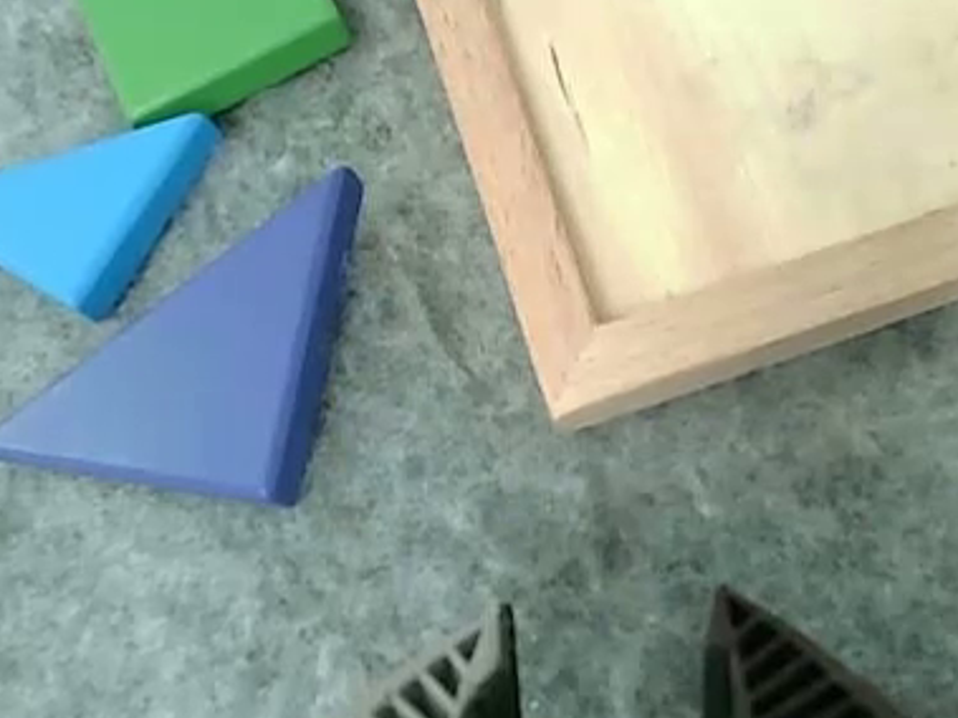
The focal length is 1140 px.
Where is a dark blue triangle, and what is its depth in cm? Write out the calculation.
Position in the image: (198, 403)
Endpoints: (160, 305), (300, 488)
Size in the image = √((300 − 160)² + (488 − 305)²) = 230 px
Physical size ≈ 3.1 cm
Distance = focal length × physical size / size in the image = 1140 × 3.1 / 230 = 15.4 cm
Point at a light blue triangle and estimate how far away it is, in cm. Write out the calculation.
Position in the image: (69, 221)
Endpoints: (57, 155), (104, 315)
Size in the image = √((104 − 57)² + (315 − 155)²) = 167 px
Physical size ≈ 2.4 cm
Distance = focal length × physical size / size in the image = 1140 × 2.4 / 167 = 16.4 cm
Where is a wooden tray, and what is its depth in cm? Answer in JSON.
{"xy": [782, 107], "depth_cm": 14.7}
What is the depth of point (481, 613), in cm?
14.4
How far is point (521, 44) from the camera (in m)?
0.15
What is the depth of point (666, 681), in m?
0.14
